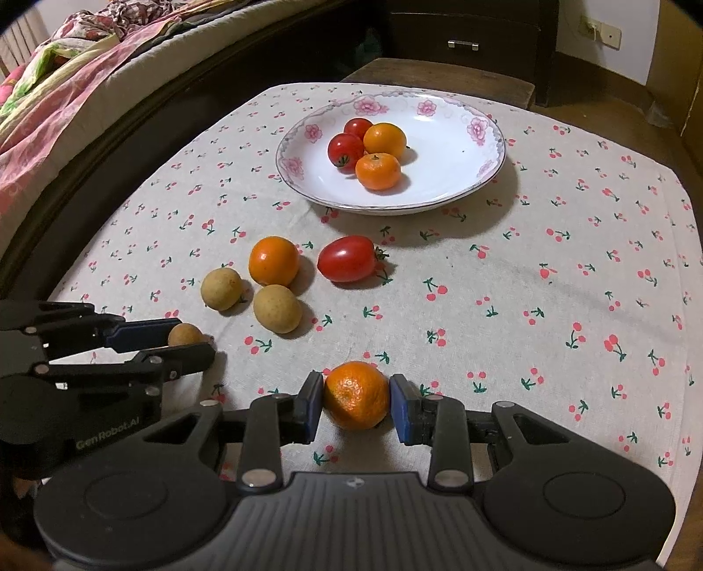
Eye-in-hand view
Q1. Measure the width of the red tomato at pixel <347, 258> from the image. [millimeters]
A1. I'd say 36 mm.

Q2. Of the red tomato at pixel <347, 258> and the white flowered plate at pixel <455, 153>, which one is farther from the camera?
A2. Probably the white flowered plate.

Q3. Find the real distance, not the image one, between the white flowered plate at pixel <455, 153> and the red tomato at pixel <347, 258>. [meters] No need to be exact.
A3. About 0.15 m apart.

